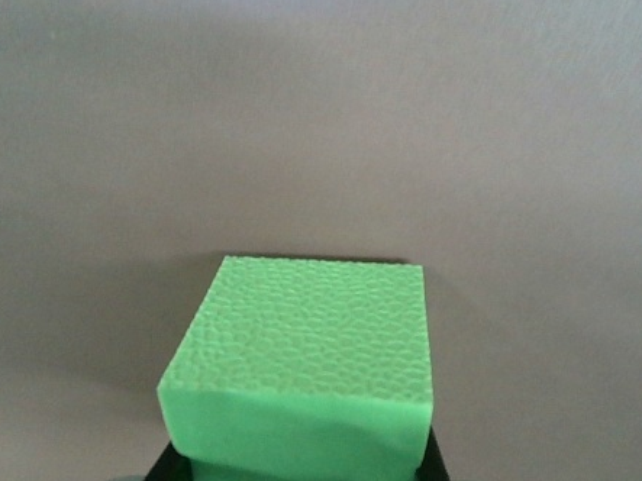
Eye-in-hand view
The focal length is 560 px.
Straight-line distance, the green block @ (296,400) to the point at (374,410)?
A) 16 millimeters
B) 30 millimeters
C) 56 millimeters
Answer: A
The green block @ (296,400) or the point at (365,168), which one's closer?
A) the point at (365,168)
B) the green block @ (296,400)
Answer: B
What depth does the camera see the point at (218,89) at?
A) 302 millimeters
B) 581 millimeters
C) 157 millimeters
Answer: C
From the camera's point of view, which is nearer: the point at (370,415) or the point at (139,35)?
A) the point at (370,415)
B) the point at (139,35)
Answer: A
